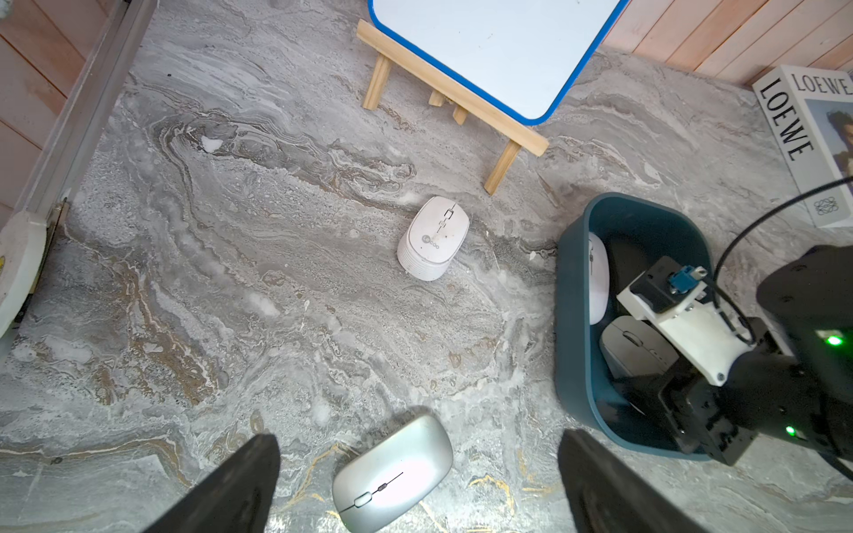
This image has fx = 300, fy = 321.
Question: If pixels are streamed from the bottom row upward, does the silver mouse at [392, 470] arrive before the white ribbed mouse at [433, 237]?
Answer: yes

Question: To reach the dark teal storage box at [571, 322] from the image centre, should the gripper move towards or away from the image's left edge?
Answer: away from

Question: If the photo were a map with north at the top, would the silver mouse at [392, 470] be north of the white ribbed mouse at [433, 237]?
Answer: no

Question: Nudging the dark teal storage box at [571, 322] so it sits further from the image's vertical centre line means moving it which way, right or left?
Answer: right

